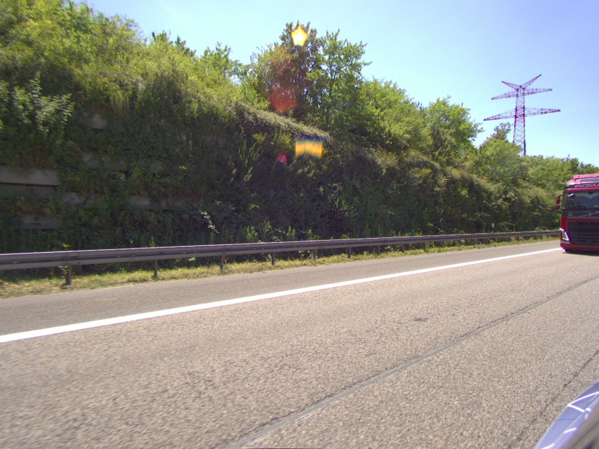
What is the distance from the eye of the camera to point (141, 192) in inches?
472

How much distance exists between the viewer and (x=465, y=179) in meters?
29.7

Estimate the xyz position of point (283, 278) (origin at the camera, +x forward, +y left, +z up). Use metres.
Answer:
(9.21, 0.41, -1.30)

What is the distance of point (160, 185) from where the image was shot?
1241 cm

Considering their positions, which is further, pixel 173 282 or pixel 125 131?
pixel 125 131

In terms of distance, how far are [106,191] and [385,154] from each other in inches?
641

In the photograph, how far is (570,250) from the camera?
19331 mm

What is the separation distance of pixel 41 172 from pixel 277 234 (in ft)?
25.7

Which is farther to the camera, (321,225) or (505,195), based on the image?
(505,195)

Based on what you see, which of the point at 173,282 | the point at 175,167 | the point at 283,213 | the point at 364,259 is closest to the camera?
the point at 173,282

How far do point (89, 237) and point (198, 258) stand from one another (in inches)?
129

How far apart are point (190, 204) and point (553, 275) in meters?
11.3

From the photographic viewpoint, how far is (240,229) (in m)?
13.6

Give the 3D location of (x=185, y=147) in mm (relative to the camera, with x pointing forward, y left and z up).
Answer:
(13297, 4135, 2706)

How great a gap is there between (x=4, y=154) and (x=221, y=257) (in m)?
6.71

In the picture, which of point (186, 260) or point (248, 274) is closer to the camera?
point (248, 274)

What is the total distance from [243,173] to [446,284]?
8.75m

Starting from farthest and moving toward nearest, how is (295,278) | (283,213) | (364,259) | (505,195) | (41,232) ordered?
(505,195), (283,213), (364,259), (41,232), (295,278)

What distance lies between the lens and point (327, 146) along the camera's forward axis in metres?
18.6

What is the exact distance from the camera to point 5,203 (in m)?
9.37

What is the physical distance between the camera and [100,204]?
1093cm

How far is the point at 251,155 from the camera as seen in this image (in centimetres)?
1495

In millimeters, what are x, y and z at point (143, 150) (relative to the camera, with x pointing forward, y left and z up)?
(12211, 5241, 2393)
